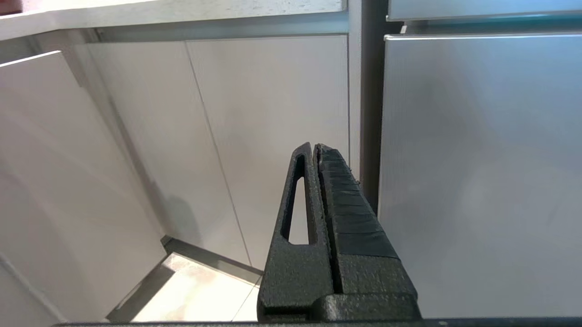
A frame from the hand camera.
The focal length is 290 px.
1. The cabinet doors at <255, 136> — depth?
58.3 centimeters
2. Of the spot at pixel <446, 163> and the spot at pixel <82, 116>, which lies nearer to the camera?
the spot at pixel <446, 163>
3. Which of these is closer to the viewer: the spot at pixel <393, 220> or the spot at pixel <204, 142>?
the spot at pixel <393, 220>
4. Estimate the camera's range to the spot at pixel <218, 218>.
81.4 centimeters
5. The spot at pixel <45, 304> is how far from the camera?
74.6 centimeters
